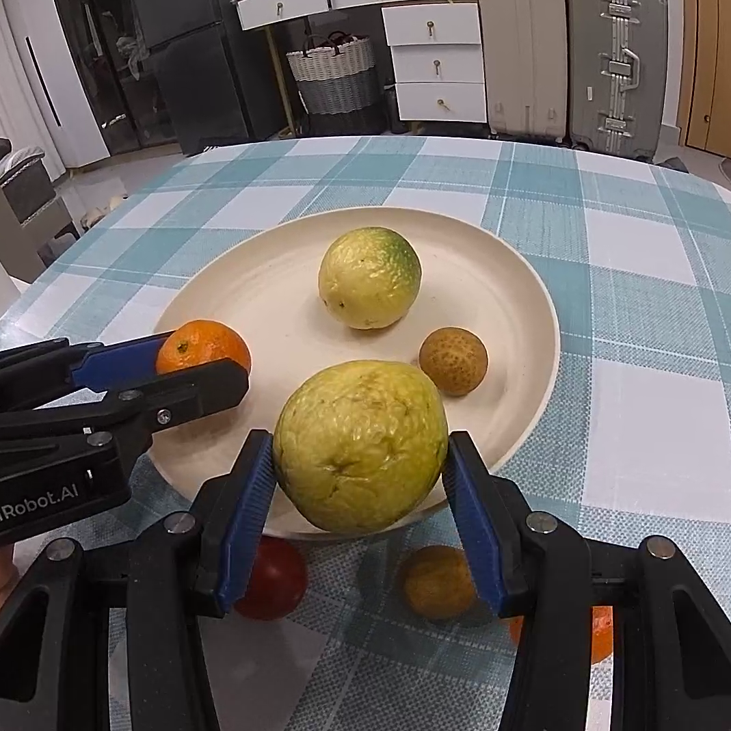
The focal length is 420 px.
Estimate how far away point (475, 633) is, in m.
0.121
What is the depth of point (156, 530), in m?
0.072
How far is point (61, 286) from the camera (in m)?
0.346
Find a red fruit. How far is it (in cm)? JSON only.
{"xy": [275, 580], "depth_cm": 12.2}
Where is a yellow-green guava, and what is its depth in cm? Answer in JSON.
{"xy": [360, 446], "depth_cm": 10.4}
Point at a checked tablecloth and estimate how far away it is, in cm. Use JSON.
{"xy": [682, 306], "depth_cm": 20.4}
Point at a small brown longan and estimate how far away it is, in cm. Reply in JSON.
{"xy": [453, 361], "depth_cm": 17.7}
